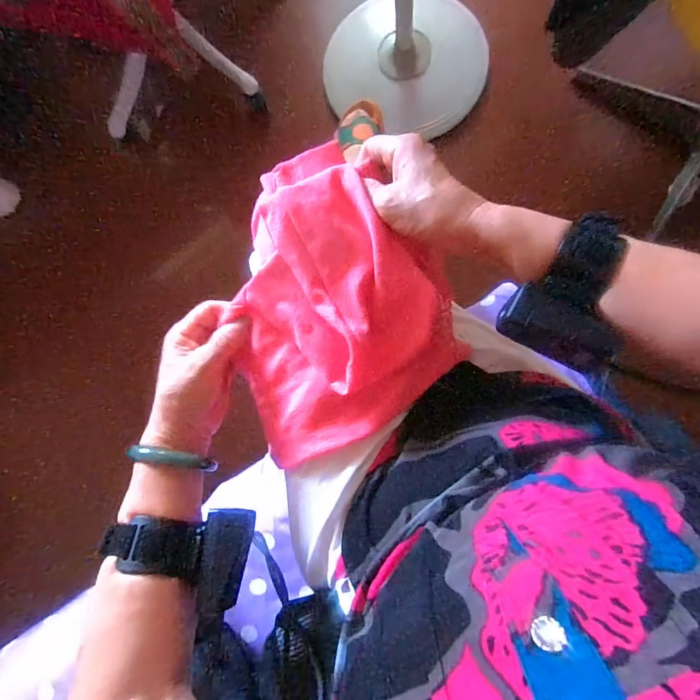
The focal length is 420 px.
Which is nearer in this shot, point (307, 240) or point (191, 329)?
point (307, 240)

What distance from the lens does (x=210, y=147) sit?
1139 mm

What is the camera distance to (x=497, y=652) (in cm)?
17.1

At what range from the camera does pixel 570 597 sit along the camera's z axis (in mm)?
169

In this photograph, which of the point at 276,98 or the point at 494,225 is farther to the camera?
the point at 276,98

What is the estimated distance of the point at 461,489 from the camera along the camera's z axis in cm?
28.4

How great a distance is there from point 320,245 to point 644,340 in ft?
0.765

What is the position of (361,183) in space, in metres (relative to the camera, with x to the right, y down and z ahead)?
(0.009, -0.128, 0.323)

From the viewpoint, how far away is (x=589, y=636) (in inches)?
6.14

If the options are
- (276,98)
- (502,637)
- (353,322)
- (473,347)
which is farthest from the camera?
(276,98)

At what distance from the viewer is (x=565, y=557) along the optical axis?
18.6 cm

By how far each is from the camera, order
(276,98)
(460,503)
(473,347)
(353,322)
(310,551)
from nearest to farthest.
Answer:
(460,503)
(353,322)
(310,551)
(473,347)
(276,98)

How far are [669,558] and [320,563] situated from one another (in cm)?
24.7

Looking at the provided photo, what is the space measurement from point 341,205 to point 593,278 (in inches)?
7.24

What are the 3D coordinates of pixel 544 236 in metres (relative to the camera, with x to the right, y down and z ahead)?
(0.128, -0.075, 0.275)

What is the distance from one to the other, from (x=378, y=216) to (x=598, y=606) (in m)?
0.263

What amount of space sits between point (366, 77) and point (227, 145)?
1.336 feet

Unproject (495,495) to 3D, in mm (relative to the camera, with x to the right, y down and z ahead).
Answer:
(91, 90, 260)

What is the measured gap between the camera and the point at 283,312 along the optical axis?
330 millimetres

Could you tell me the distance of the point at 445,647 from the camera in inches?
7.36

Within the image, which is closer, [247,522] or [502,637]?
[502,637]

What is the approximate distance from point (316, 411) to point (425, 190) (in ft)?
0.602

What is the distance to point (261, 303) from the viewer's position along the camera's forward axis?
33.3 centimetres
